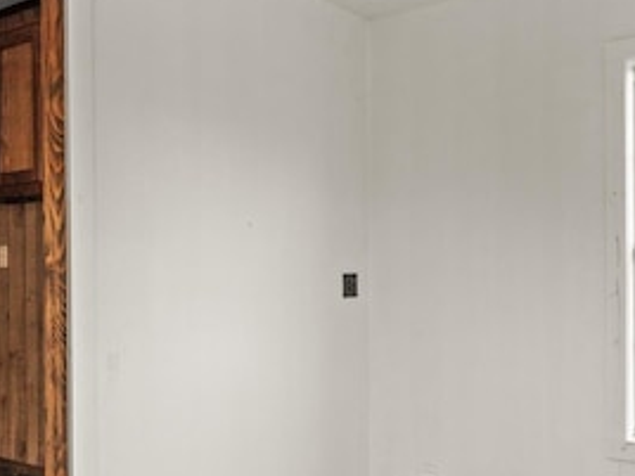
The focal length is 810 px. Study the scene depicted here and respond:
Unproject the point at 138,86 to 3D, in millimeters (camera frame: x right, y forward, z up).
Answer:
(-630, 2908, 534)

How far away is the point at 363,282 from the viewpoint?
4100 mm

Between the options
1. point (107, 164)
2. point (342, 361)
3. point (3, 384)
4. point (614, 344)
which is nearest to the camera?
point (107, 164)

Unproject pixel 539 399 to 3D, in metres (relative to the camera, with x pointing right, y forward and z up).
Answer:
(0.98, 3.54, -0.71)

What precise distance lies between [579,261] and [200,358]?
164 centimetres

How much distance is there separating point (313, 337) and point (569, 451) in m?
1.23

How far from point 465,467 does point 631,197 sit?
1.44m

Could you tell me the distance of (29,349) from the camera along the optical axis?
453 centimetres

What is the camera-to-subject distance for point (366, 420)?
4.10 m

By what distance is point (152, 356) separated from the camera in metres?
2.94

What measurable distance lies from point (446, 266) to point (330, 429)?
957mm

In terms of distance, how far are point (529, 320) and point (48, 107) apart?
2177 millimetres

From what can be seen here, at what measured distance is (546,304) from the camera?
353cm

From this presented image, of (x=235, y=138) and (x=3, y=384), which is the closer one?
(x=235, y=138)

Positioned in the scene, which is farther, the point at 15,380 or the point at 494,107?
the point at 15,380

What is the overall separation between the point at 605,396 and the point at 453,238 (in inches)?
39.1

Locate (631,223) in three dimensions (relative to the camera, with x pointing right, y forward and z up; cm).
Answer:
(131, 335, 6)

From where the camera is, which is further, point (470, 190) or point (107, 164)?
point (470, 190)

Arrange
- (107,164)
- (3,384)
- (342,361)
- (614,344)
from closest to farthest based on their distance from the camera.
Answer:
(107,164)
(614,344)
(342,361)
(3,384)

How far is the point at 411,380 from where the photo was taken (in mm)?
3976

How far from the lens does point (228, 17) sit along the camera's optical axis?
10.9ft

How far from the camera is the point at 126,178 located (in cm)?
285

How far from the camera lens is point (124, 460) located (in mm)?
2805
